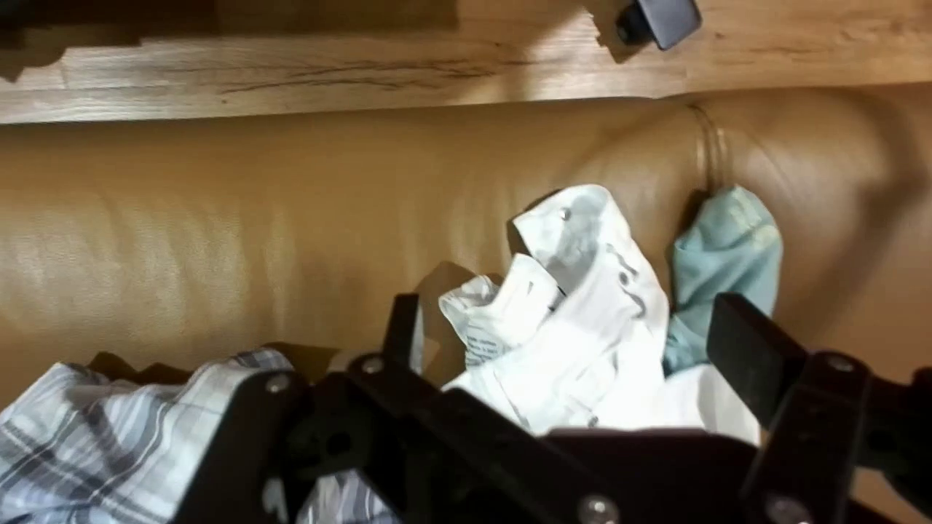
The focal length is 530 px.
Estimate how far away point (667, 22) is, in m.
0.787
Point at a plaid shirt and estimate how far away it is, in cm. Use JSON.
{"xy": [102, 444], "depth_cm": 27.0}
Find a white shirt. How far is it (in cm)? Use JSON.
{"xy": [582, 353], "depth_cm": 35.2}
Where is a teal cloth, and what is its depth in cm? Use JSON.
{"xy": [731, 251], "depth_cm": 41.3}
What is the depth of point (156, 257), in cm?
34.8
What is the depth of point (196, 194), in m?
0.351
